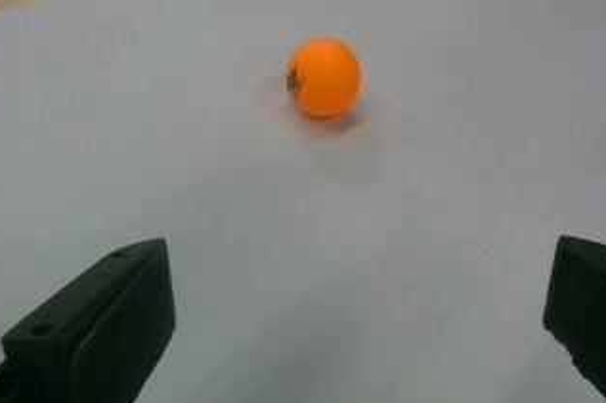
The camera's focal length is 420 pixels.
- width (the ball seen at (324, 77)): 4cm.
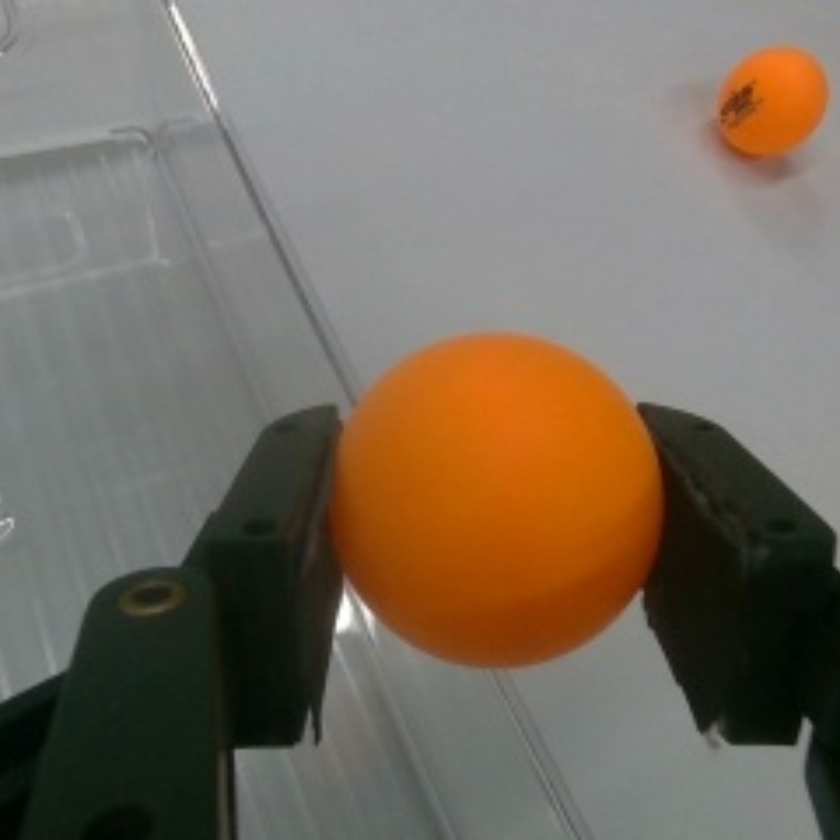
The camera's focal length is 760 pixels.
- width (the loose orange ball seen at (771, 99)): 4cm.
